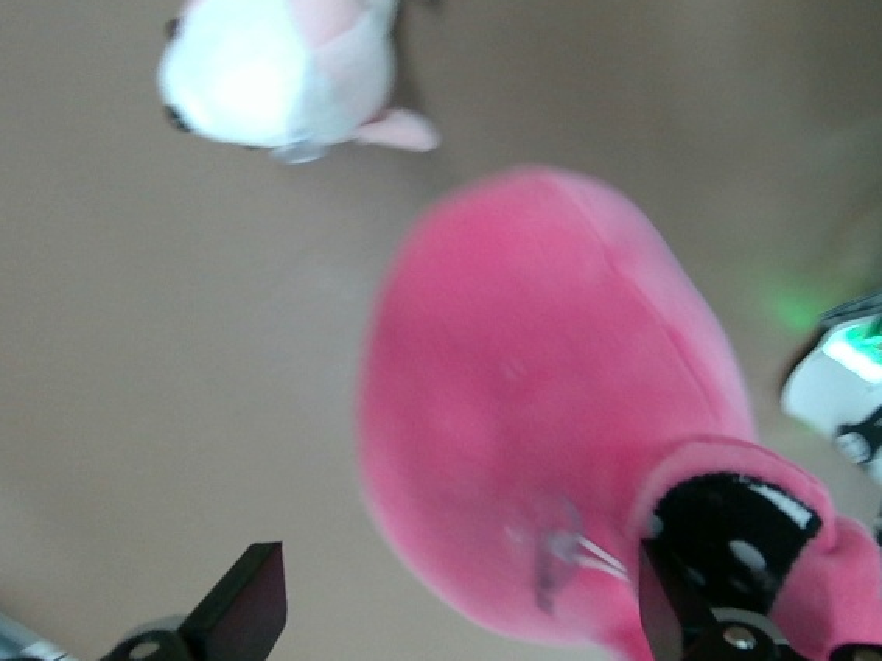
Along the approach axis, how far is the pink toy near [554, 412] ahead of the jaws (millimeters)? About 12 millimeters.
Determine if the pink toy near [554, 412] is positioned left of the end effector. No.
